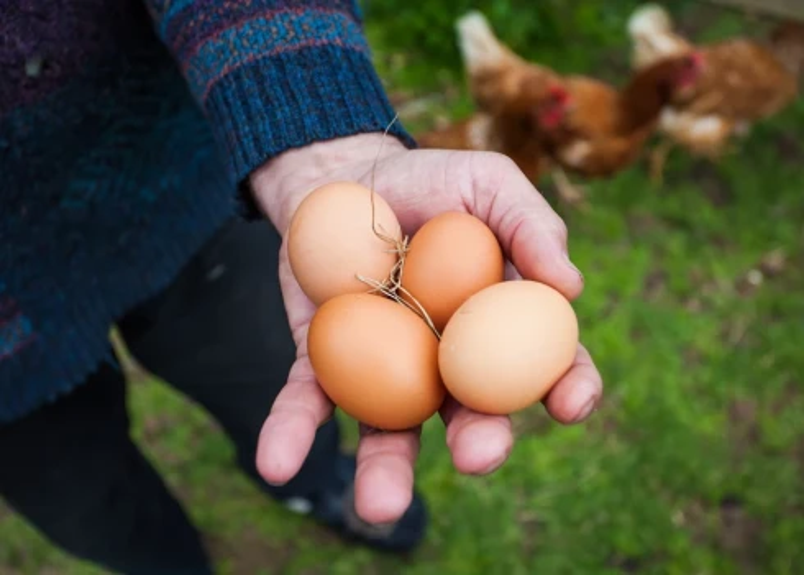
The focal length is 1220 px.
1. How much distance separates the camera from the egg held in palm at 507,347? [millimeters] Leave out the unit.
423
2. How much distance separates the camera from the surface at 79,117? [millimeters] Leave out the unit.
458
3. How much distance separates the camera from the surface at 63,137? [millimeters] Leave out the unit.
456
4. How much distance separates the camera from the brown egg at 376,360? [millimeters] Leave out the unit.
427
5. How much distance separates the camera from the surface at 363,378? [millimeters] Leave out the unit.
425
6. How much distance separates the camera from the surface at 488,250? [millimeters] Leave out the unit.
441
